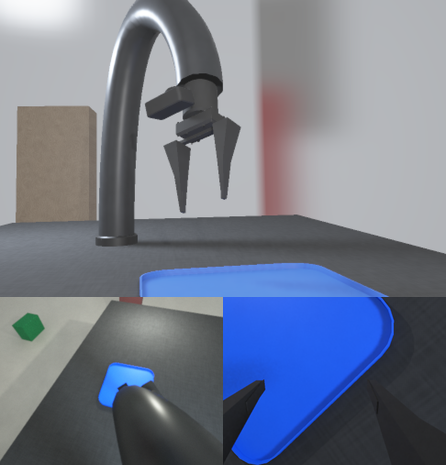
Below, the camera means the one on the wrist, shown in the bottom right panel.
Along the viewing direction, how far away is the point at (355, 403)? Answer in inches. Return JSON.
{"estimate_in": 9.3}
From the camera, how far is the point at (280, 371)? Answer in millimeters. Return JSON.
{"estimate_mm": 256}
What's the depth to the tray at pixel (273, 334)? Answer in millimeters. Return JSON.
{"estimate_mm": 257}
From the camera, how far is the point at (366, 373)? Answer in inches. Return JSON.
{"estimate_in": 9.2}
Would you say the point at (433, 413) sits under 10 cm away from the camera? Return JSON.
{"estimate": false}
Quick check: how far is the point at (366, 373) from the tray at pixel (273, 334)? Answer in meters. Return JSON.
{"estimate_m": 0.122}
